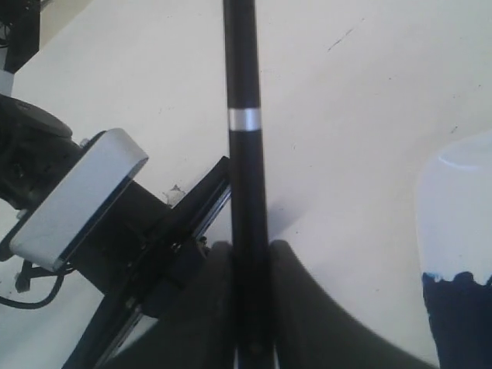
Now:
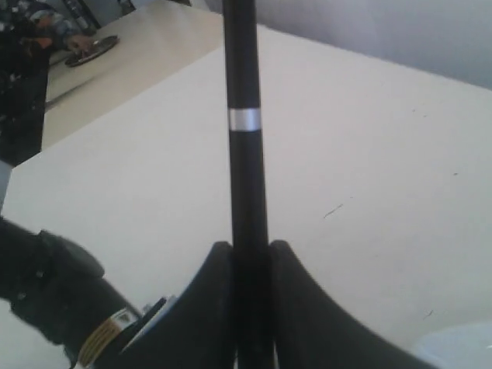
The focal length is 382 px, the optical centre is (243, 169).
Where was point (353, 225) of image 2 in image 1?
[363, 51]
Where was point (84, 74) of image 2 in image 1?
out of view
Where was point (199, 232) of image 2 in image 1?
[192, 95]
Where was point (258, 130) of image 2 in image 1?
moved
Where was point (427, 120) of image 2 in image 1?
out of view
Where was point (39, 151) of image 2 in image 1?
[37, 50]
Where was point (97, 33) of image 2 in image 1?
out of view
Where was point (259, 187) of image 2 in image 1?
moved
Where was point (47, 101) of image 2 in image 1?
[42, 0]
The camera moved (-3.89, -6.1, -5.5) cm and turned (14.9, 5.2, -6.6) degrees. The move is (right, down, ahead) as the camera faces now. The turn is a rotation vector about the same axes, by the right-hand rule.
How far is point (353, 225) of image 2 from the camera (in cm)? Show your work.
Match in image 1: (363, 51)
Lens distortion: small
Corrected for the turn = (363, 51) rotated by (-14.9, -5.2, 6.6) degrees = (328, 167)
Shift in y = 167 - 225 = -58 px
Pixels from centre = 167 - 169 = -2 px
Depth = (focal length × move down - pixels from centre × move ahead) / shift = (382 × (-6.1) - (-2) × (-5.5)) / (-58) = (-2330.2 - 11) / (-58) = -2341.2 / (-58) = 40.4 cm
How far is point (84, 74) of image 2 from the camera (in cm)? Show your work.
Match in image 1: out of view, so can't triangulate
Depth by eye ≈ 157.6 cm
